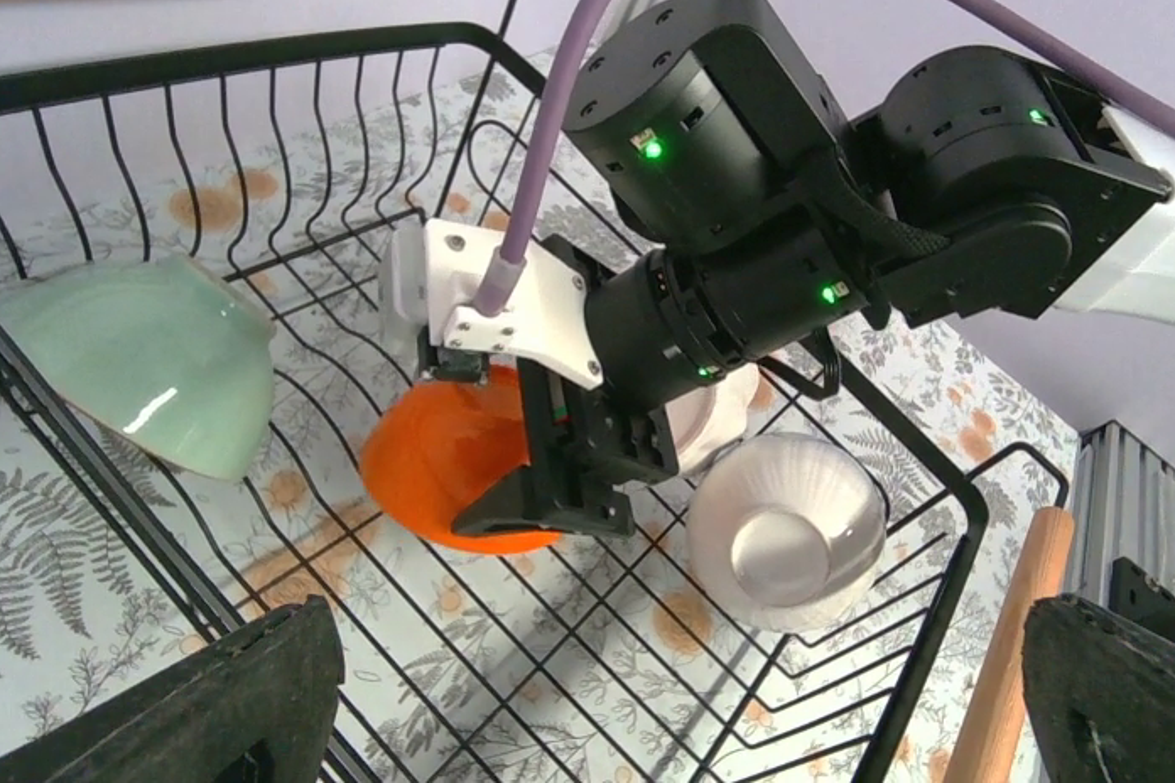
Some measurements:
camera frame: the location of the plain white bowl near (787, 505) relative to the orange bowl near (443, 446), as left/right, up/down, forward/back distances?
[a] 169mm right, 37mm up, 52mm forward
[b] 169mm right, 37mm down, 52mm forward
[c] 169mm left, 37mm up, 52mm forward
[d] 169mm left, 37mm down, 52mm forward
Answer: b
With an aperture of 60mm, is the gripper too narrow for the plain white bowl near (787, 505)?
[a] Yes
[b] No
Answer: a
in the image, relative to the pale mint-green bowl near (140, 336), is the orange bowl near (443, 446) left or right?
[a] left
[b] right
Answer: b
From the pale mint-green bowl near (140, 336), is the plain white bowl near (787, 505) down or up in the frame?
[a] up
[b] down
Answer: b
